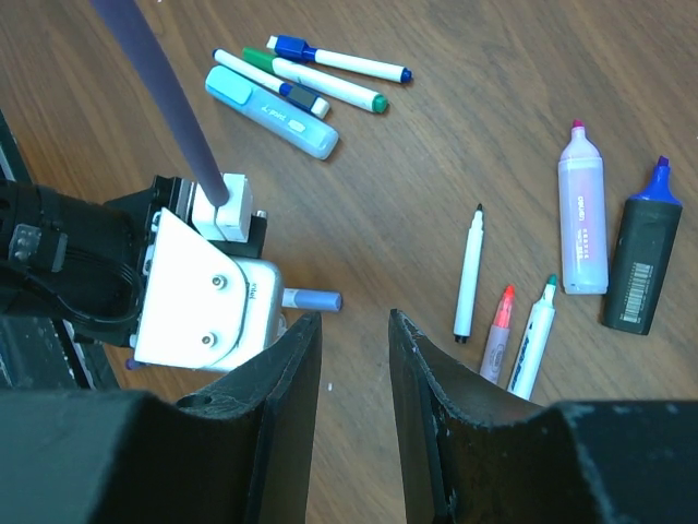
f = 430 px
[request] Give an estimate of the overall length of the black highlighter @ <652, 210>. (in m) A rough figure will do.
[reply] Maybe 0.10 m.
